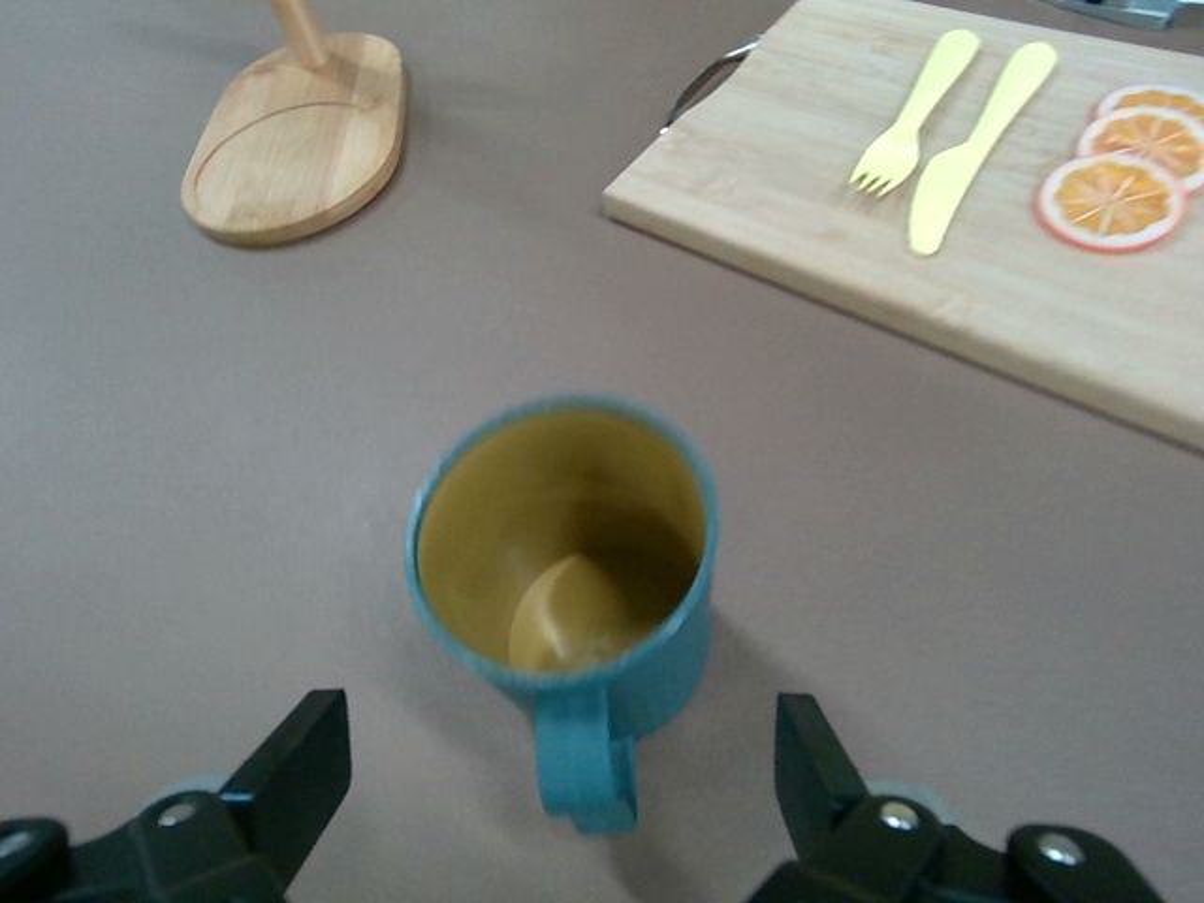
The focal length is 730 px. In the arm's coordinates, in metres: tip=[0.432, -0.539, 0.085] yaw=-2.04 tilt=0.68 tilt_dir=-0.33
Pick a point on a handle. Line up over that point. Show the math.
Handle: at (582, 772)
Spot straight below the gripper: (568, 743)
Offset right in the picture ≈ 0.003 m
Offset up in the picture ≈ -0.005 m
Picture right, in the arm's axes = (cos(yaw), sin(yaw)) = (cos(-2.04), sin(-2.04)) = (-0.452, -0.892)
Picture up, in the arm's axes = (-sin(yaw), cos(yaw)) = (0.892, -0.452)
Move = offset right * picture right + offset up * picture up = 0.003 * (-0.452, -0.892) + (-0.005) * (0.892, -0.452) = (-0.006, 0.000) m
New position = tip + move = (0.432, -0.539) + (-0.006, 0.000) = (0.426, -0.539) m
Length of the move = sqrt((-0.006)^2 + 0.000^2) = 0.006 m
Already lined up (within 0.02 m)? 0.006 < 0.02, so yes
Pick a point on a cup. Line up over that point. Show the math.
Cup: at (563, 548)
Spot straight below the gripper: (568, 743)
Offset right in the picture ≈ -0.013 m
Offset up in the picture ≈ 0.080 m
Picture right, in the arm's axes = (cos(yaw), sin(yaw)) = (cos(-2.04), sin(-2.04)) = (-0.452, -0.892)
Picture up, in the arm's axes = (-sin(yaw), cos(yaw)) = (0.892, -0.452)
Move = offset right * picture right + offset up * picture up = -0.013 * (-0.452, -0.892) + 0.080 * (0.892, -0.452) = (0.077, -0.025) m
New position = tip + move = (0.432, -0.539) + (0.077, -0.025) = (0.509, -0.564) m
Length of the move = sqrt(0.077^2 + (-0.025)^2) = 0.081 m
Already lined up (within 0.02 m)? 0.081 >= 0.02, so no
